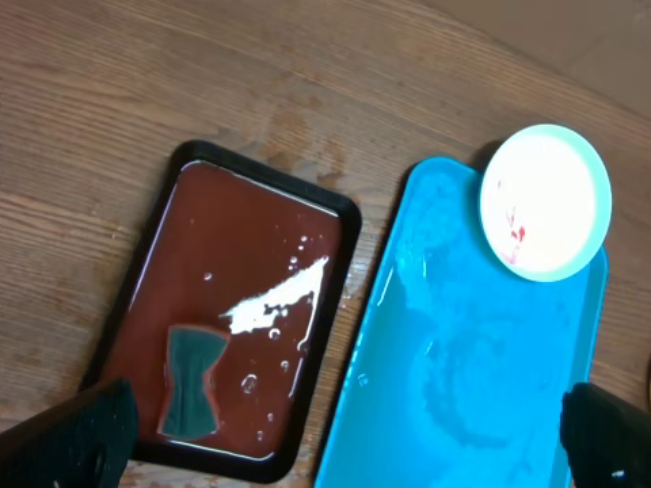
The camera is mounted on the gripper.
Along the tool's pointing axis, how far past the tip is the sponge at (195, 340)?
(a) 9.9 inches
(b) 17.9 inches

a

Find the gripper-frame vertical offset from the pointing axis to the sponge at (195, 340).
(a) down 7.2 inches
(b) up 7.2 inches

a

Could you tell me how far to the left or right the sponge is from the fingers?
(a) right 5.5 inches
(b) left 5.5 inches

b

